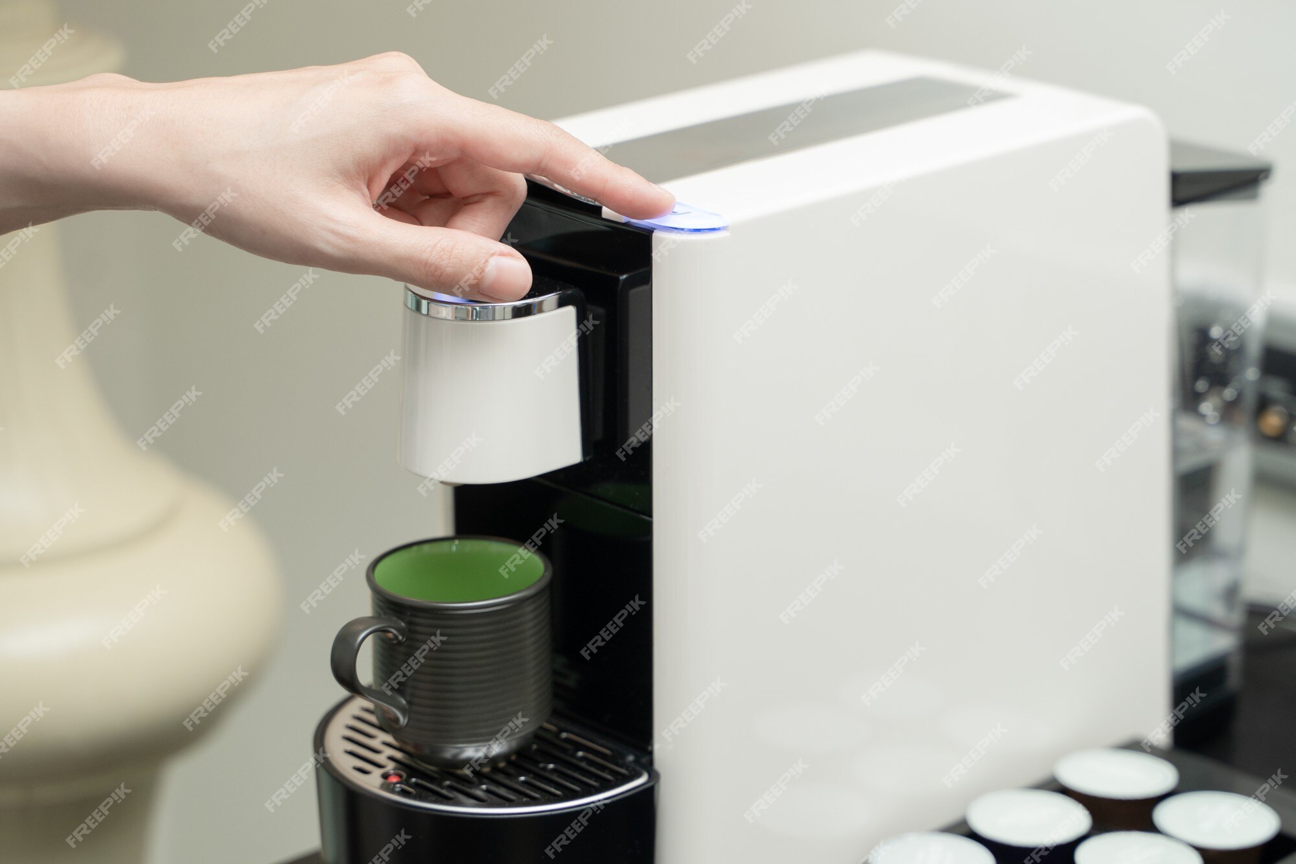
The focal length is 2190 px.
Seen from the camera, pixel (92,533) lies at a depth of 93 centimeters.
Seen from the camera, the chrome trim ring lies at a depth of 65 centimeters.
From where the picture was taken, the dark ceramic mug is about 66 centimeters away.
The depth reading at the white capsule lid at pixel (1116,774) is 76 centimeters.
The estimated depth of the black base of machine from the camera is 67 centimeters.
